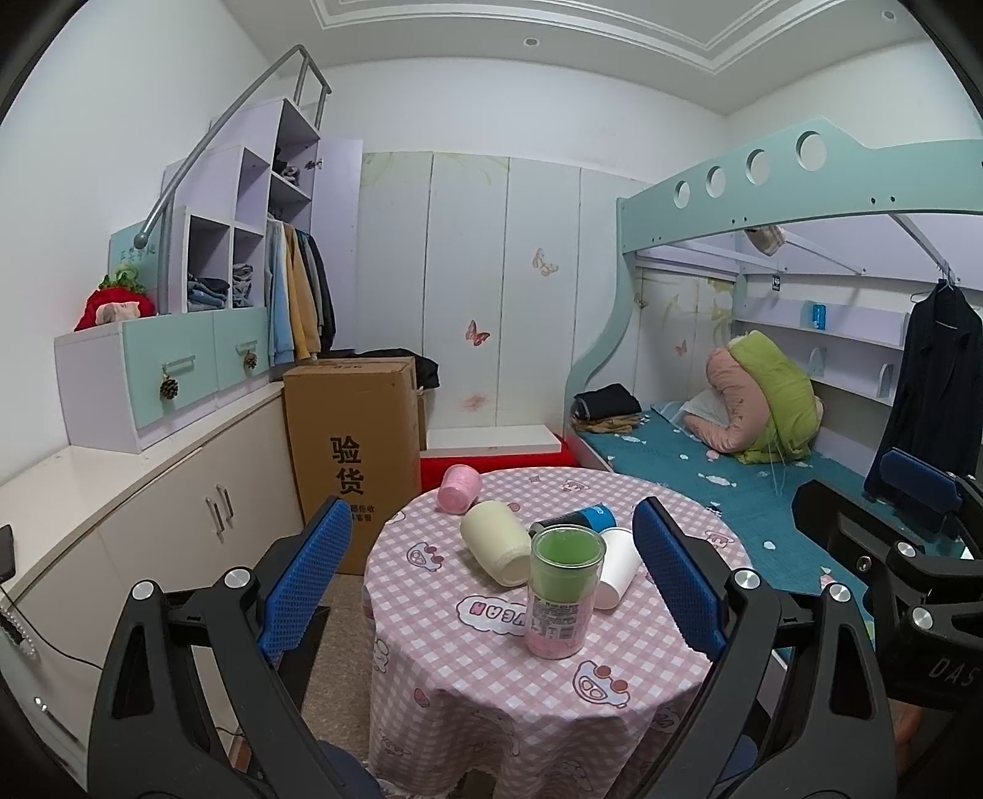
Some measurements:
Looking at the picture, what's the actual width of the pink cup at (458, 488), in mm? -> About 63 millimetres, judging by the image.
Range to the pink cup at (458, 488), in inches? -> Estimated at 22.8 inches.
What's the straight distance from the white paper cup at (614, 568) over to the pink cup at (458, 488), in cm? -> Looks like 28.4 centimetres.
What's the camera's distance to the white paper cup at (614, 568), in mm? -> The depth is 373 millimetres.
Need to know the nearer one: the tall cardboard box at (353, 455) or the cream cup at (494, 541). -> The cream cup is closer to the camera.
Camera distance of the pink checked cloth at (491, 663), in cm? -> Estimated at 30.1 centimetres.
